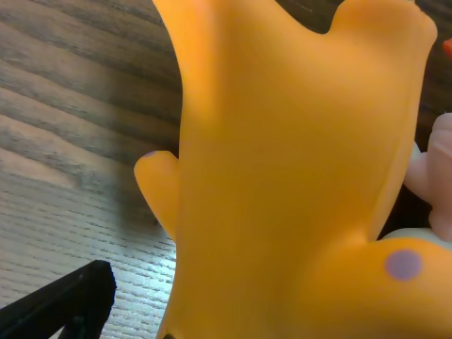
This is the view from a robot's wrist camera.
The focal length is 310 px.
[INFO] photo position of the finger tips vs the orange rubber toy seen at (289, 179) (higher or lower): lower
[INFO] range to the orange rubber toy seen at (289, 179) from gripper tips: 1.6 in
